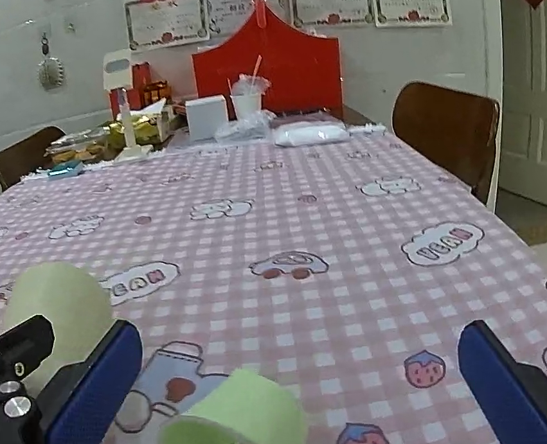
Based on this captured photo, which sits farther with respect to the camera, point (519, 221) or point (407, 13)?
point (519, 221)

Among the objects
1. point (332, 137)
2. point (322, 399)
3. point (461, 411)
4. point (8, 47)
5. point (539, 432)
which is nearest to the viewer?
point (539, 432)

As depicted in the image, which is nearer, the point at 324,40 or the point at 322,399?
the point at 322,399

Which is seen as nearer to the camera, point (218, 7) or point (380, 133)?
point (380, 133)

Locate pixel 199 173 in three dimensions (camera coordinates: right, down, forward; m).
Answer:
(-0.123, -0.079, 0.648)

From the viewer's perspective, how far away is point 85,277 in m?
0.245

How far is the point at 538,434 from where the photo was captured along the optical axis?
0.203 feet

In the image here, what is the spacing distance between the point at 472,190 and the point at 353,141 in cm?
24.5

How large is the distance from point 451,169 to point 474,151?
0.071 metres

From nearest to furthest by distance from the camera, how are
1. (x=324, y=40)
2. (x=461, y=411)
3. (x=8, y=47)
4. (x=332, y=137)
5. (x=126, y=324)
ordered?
(x=126, y=324)
(x=461, y=411)
(x=332, y=137)
(x=324, y=40)
(x=8, y=47)

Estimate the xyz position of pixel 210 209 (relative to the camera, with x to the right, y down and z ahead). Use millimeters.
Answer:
(-80, -15, 504)

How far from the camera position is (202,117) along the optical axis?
0.895m

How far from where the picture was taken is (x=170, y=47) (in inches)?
47.07

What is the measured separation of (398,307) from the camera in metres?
0.285

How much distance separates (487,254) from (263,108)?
865 millimetres

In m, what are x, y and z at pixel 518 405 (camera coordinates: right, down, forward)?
(0.056, 0.043, 0.072)

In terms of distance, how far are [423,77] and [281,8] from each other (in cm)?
54.6

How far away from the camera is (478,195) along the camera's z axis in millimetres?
693

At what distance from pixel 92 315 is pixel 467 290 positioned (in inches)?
10.81

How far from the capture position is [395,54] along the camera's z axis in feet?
4.019

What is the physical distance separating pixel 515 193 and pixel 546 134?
0.459 metres

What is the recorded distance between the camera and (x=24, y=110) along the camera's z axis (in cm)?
124.6

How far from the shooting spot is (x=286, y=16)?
116.8 centimetres
